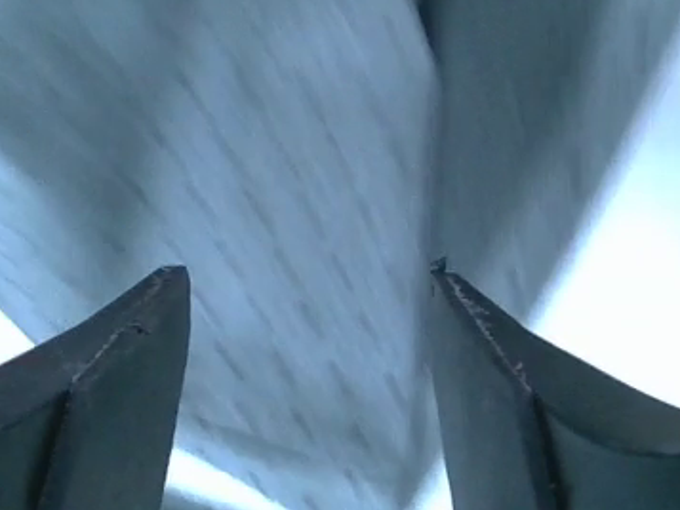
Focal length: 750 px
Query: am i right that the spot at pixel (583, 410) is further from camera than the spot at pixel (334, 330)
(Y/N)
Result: N
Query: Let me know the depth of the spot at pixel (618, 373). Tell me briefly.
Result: The spot at pixel (618, 373) sits about 221mm away.
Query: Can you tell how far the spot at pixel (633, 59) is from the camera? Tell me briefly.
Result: Roughly 177mm.
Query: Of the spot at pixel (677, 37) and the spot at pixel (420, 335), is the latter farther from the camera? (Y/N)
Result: Y
